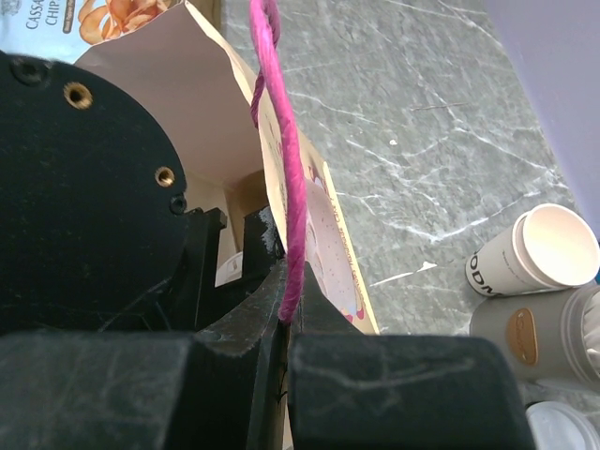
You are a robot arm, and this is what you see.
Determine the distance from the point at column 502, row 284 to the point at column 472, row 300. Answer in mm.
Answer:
60 millimetres
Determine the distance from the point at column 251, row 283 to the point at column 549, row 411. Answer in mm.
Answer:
457 millimetres
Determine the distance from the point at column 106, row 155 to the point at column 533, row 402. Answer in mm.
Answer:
547 millimetres
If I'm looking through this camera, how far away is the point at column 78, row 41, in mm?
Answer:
421 millimetres
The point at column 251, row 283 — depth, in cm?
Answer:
17.3 centimetres
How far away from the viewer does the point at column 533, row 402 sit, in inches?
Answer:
17.6 inches
